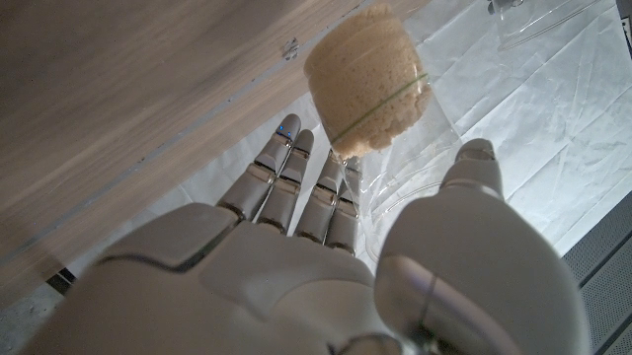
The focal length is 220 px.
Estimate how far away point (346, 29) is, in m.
0.103
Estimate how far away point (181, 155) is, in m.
0.307
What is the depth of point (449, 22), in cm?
56.9
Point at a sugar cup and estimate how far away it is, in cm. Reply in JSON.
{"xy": [375, 89], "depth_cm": 10.2}
